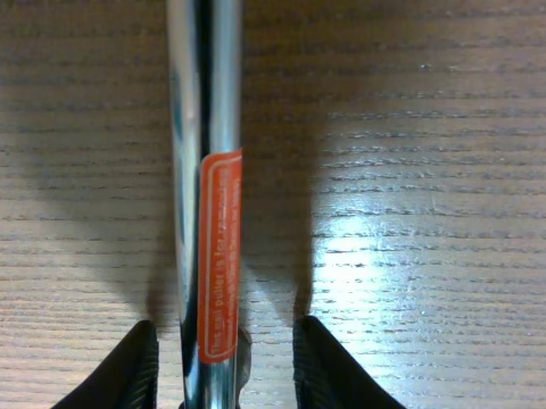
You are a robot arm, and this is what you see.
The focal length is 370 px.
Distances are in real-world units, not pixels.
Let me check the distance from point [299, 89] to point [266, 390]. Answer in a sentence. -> The segment joining point [299, 89] and point [266, 390] has a length of 93 mm.
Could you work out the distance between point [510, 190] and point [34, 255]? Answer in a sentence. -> Measured point to point, point [510, 190] and point [34, 255] are 111 mm apart.
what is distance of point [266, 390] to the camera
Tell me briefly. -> Point [266, 390] is at a depth of 116 mm.
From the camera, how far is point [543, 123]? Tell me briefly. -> The camera sees point [543, 123] at a depth of 76 mm.
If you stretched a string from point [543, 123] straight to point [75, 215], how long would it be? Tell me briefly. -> The Euclidean distance from point [543, 123] to point [75, 215] measures 100 mm.
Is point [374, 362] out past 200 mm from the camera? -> no
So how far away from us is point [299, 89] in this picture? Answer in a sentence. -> From the viewpoint of this photo, point [299, 89] is 70 mm away.
